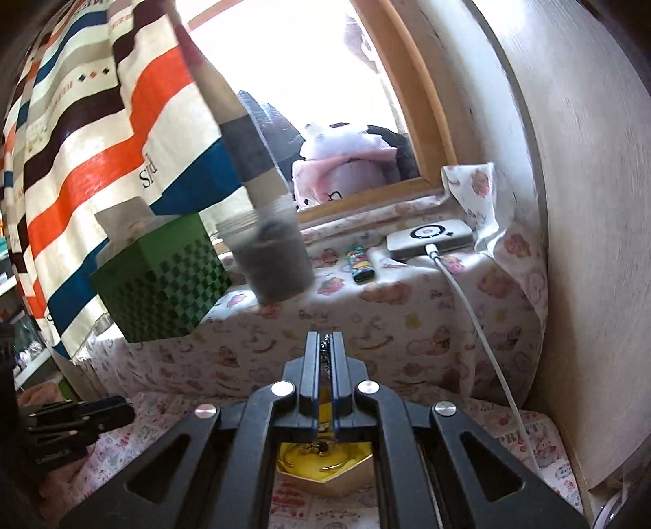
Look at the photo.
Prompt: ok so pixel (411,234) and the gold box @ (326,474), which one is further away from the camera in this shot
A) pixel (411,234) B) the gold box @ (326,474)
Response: A)

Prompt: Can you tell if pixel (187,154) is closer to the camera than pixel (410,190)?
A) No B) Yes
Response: B)

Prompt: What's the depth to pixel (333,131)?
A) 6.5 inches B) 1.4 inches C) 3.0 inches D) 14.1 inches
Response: D)

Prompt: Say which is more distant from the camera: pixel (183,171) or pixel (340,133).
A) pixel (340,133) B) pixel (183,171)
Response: A)

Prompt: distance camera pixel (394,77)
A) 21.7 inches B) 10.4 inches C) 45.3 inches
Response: B)

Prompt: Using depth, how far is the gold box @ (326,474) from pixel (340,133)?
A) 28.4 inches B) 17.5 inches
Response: B)

